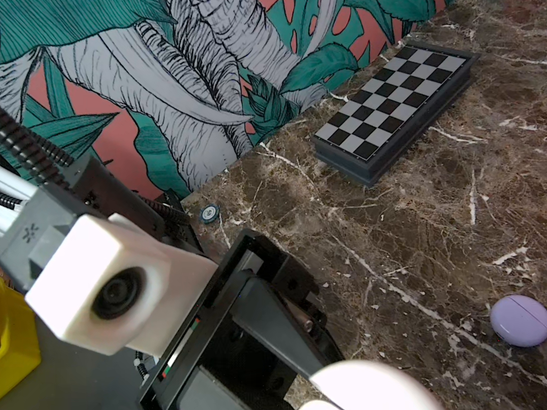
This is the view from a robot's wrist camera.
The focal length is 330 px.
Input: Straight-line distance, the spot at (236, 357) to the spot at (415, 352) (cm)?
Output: Looks like 28.9 cm.
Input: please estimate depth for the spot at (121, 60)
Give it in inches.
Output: Roughly 20.8 in.
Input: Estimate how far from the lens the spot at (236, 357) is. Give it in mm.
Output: Approximately 156 mm.
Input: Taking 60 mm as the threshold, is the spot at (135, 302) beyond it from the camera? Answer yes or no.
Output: Yes
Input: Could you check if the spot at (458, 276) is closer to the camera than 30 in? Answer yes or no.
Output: Yes
